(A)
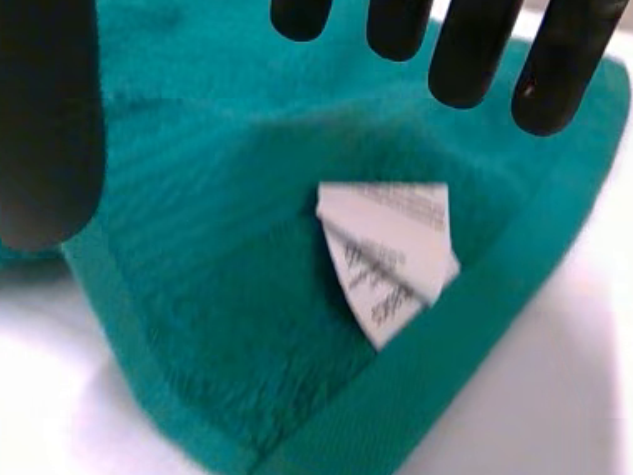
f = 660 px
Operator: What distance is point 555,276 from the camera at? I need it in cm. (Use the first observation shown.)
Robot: 22
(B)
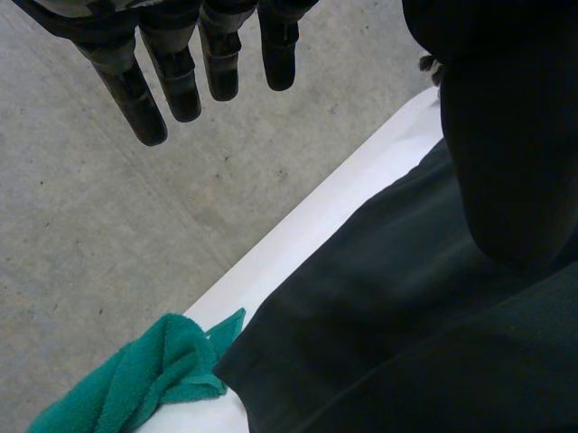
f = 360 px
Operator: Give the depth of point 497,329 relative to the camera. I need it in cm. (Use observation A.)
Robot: 19
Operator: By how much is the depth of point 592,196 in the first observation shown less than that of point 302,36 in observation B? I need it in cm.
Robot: 52
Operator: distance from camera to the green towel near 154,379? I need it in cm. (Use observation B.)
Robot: 37
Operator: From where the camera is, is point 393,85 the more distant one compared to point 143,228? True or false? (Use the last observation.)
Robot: True
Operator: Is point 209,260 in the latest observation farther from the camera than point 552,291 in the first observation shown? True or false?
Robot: True
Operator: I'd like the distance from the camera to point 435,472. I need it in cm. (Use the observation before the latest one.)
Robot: 15
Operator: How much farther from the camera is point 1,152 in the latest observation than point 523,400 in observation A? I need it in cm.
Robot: 37
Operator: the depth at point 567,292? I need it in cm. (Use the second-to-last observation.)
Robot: 21
